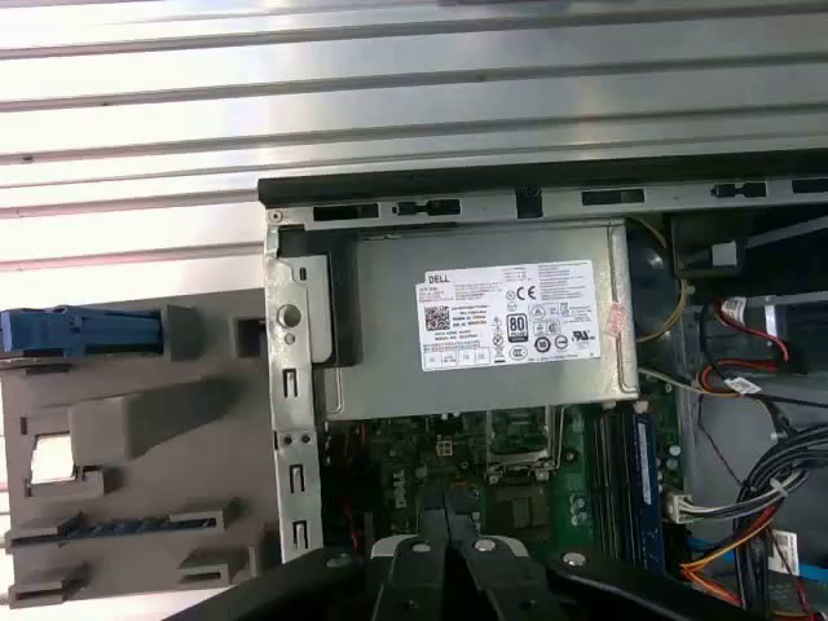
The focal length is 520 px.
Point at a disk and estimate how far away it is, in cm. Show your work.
Position in the image: (78, 331)
Edges: (82, 307), (82, 356)
Apparent span = 356 - 307 = 49 px
Physical span ≈ 2.4 cm
Distance from the camera = focal length × physical span / apparent span = 520 × 2.4 / 49 = 25.5 cm
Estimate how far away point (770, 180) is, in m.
0.216
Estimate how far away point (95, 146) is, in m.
0.381
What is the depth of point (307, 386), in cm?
20.5
